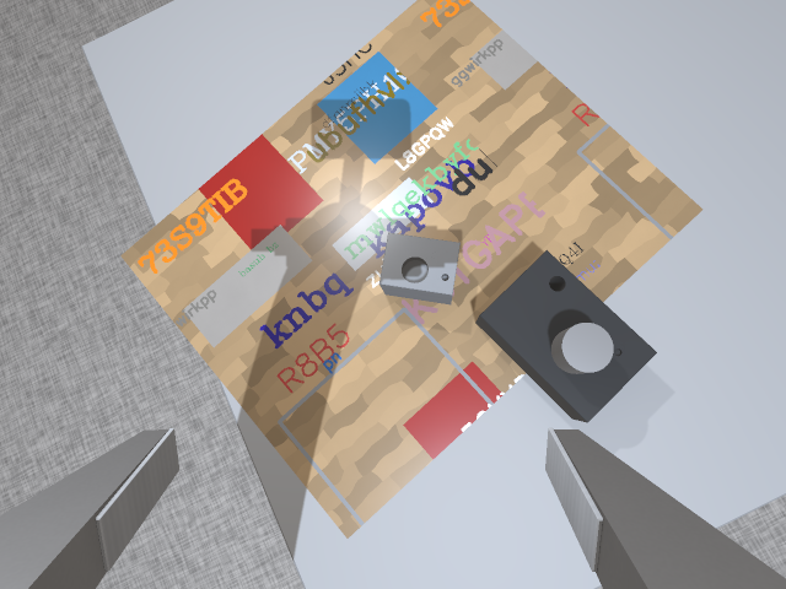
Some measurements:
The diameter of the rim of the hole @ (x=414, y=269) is 0.9 inches.
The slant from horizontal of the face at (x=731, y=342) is 0°.
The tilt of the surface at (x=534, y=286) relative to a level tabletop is 0°.
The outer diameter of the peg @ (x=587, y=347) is 1.5 inches.
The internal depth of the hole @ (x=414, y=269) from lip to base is 0.5 inches.
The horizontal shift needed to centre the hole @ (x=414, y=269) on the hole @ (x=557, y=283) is 4.7 inches.
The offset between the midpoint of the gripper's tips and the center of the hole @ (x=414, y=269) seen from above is 4.5 inches.
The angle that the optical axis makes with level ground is 79°.
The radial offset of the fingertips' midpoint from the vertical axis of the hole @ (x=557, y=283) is 6.2 inches.
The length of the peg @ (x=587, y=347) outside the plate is 1.5 inches.
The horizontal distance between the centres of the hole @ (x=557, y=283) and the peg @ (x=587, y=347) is 2.3 inches.
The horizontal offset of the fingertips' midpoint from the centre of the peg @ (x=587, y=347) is 5.4 inches.
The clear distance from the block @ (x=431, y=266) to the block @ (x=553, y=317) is 1.1 inches.
